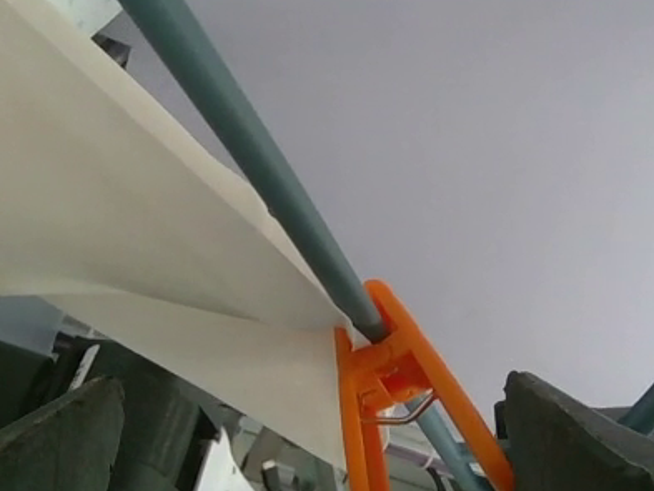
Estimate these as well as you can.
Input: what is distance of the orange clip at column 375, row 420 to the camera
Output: It's about 133 millimetres away.
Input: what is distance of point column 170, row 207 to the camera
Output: It's about 127 millimetres away.
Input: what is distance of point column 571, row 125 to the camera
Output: It's about 507 millimetres away.
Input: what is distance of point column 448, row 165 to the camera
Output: It's about 541 millimetres away.
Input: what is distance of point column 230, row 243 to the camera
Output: It's about 132 millimetres away.
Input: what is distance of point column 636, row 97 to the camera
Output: It's about 488 millimetres away.
